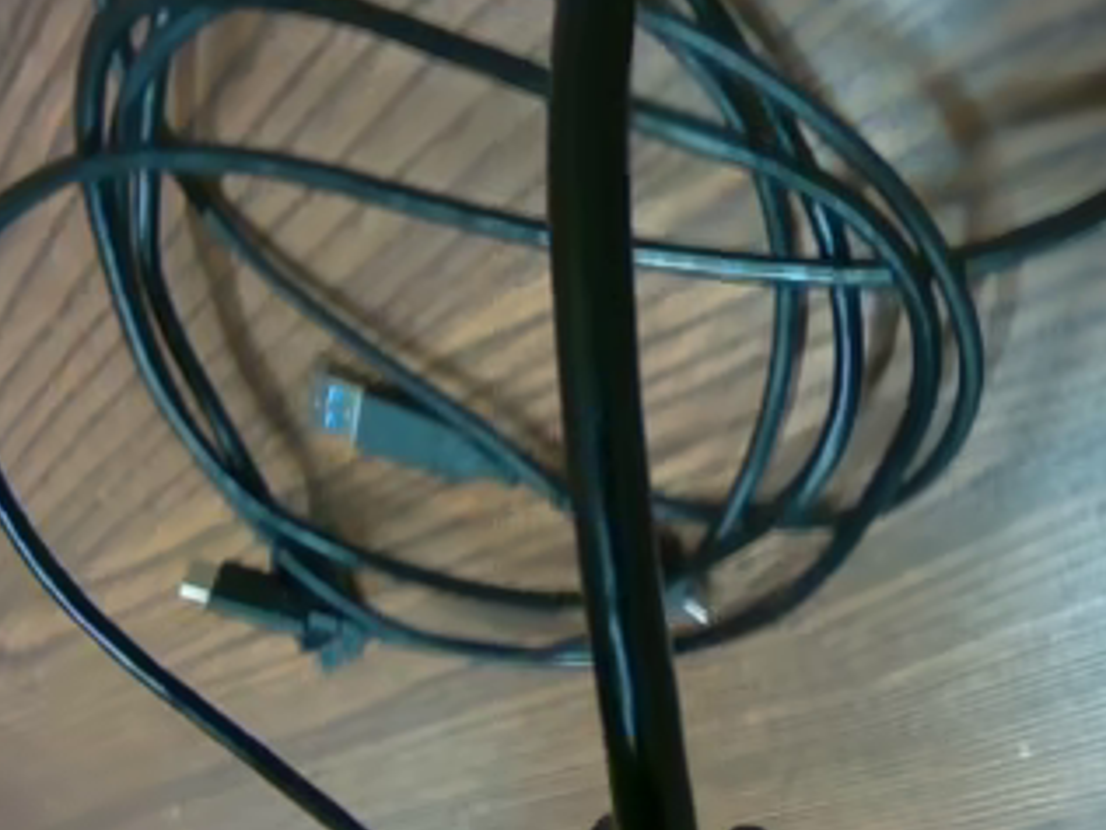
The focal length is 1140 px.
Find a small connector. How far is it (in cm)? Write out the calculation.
Pixel: (383, 422)
Opposite edges: (314, 392), (486, 478)
Span in the image = sqrt((486 - 314)**2 + (478 - 392)**2) = 192 px
Real span ~ 4.2 cm
Distance from the camera = focal length * real span / span in the image = 1140 * 4.2 / 192 = 24.9 cm
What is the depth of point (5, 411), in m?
0.290
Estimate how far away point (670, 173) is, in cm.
19.7
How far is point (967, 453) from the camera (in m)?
0.209
